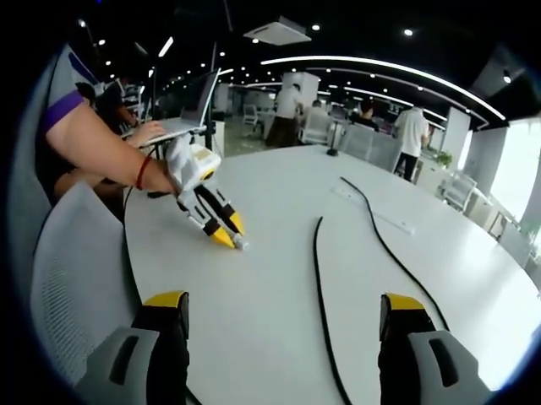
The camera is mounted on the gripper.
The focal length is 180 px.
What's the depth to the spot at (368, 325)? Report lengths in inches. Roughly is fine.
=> 8
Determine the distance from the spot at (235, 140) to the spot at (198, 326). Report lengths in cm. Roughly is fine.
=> 457
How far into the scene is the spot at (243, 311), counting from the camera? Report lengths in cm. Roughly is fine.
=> 22
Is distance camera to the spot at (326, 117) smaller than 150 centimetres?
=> no
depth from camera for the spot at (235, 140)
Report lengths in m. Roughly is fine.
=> 4.22
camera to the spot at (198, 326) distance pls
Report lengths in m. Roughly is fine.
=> 0.18
